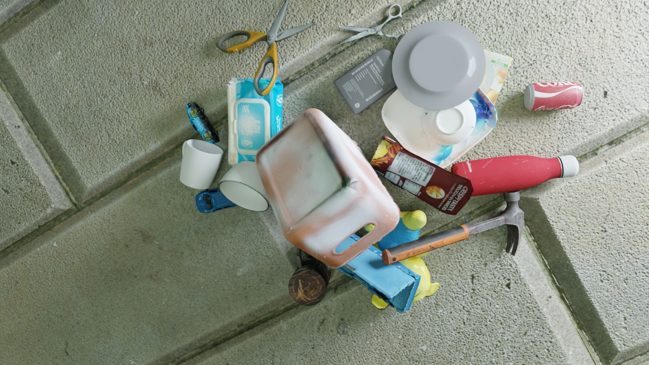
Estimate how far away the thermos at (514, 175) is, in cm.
93.6
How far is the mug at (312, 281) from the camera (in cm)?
101.3
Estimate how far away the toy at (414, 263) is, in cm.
99.1
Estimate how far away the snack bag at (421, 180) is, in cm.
94.2
